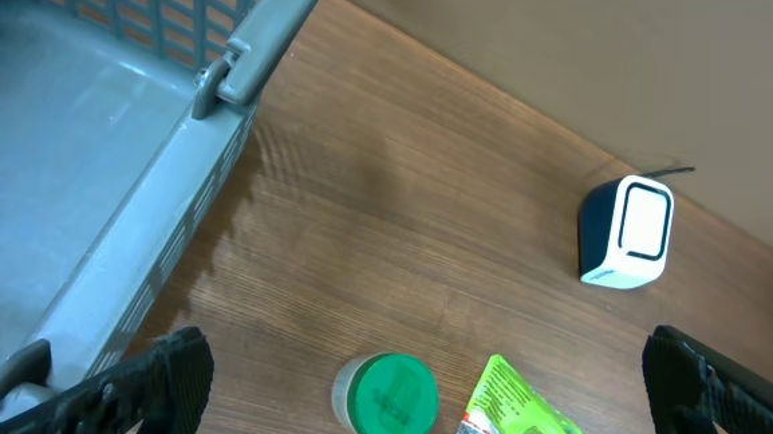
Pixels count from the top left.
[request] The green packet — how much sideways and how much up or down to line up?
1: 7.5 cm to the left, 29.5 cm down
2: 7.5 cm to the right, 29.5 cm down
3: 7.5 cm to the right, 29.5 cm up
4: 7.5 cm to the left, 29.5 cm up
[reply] 2
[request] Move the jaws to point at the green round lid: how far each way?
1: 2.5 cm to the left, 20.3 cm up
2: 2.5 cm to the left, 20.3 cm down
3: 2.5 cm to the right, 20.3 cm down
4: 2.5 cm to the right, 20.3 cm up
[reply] 2
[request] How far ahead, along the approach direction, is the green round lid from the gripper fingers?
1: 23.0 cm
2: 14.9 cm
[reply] 2
